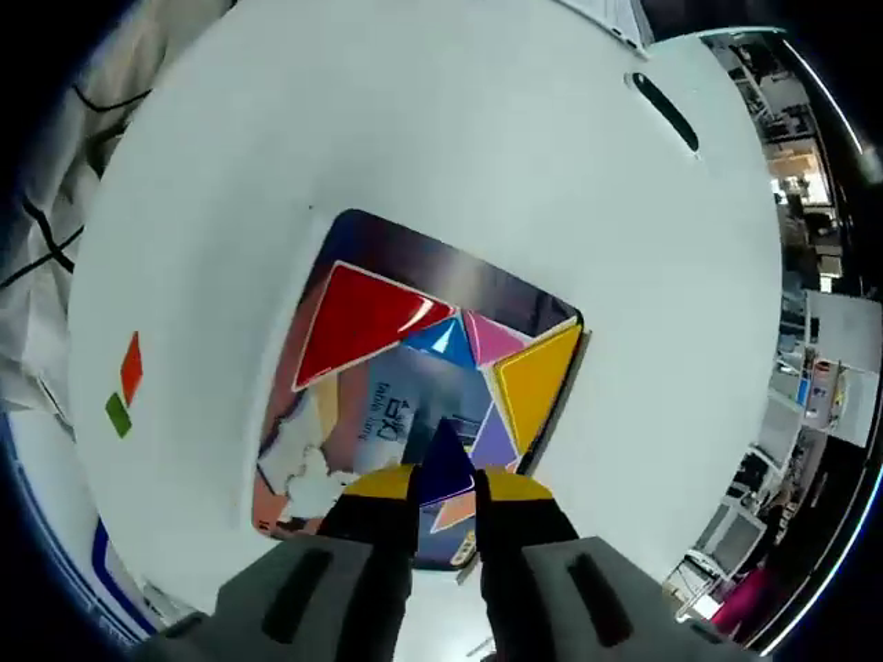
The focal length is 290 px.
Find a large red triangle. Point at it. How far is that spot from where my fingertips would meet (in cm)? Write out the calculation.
Where the fingertips would meet: pixel (470, 451), depth ≈ 12.8 cm
Large red triangle: pixel (366, 313), depth ≈ 12.9 cm
Forward = object depth - fingertip depth = 12.9 - 12.8 = 0.1 cm
Right of the fingertips ≈ -4.8 cm
Down from the fingertips ≈ -6.4 cm
Straight-line distance = sqrt(forward^2 + right^2 + down^2) = sqrt(0.1^2 + (-4.8)^2 + (-6.4)^2) = 8.0 cm
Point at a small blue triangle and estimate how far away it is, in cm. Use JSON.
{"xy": [446, 341], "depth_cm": 13.9}
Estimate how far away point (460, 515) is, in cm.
15.0
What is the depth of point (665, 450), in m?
0.229
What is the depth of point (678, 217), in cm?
19.6
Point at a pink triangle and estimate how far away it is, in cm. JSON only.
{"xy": [491, 344], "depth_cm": 14.5}
